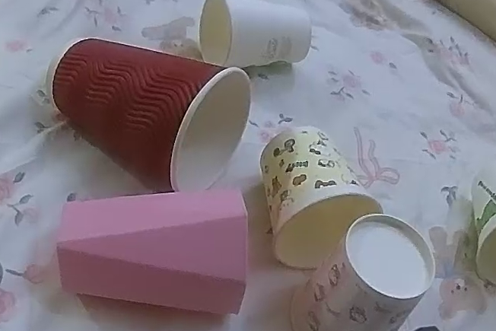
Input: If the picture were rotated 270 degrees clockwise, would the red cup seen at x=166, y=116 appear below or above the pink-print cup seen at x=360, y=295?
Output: Below.
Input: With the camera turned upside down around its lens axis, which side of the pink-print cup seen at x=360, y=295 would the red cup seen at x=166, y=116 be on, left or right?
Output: Right.
